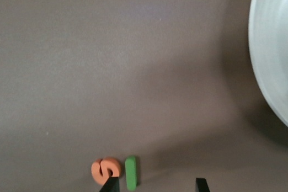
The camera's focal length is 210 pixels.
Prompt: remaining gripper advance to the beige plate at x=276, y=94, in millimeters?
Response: 9 millimeters.

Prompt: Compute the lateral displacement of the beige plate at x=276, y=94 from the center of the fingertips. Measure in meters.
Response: Right by 0.092 meters.

